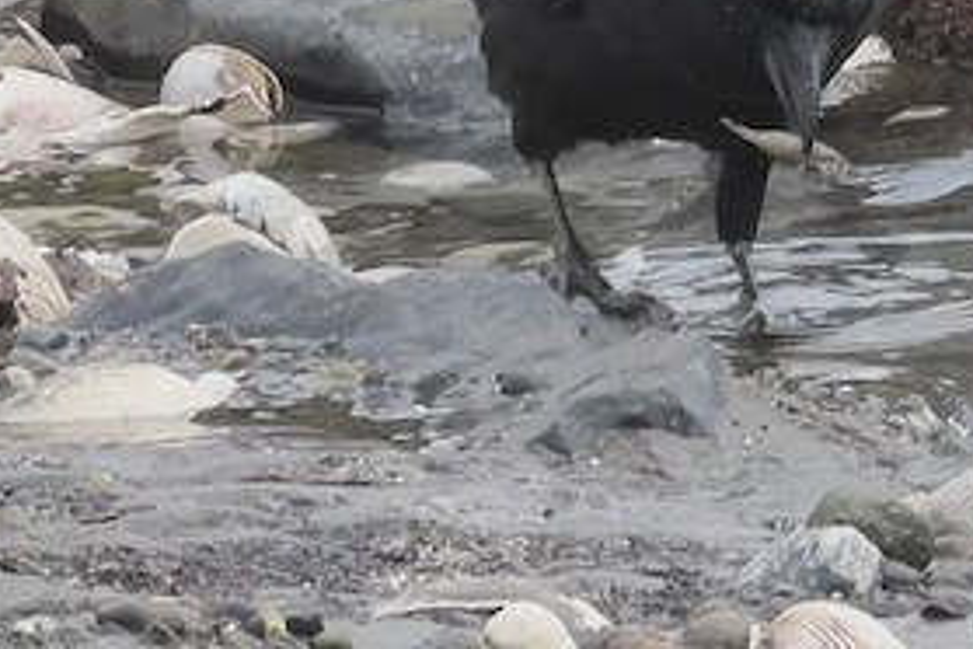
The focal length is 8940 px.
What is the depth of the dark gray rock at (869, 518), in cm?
969.5
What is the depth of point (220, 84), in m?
16.078
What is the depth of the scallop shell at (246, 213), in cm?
1411.7
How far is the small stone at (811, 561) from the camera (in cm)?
928.9
